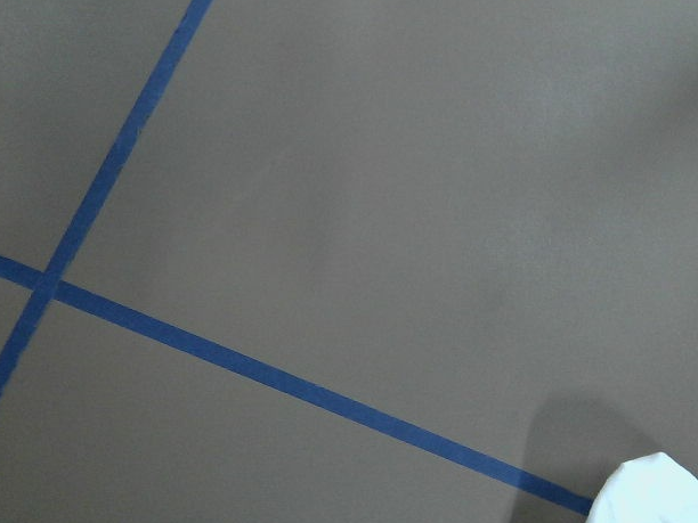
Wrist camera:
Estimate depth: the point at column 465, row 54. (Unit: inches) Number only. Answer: 12.9
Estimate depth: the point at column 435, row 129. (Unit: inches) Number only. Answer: 12.4
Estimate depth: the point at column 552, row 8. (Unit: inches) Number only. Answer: 13.6
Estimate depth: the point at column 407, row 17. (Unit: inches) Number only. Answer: 12.7
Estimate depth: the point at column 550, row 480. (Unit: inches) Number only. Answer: 11.5
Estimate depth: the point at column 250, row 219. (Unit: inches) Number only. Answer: 11.3
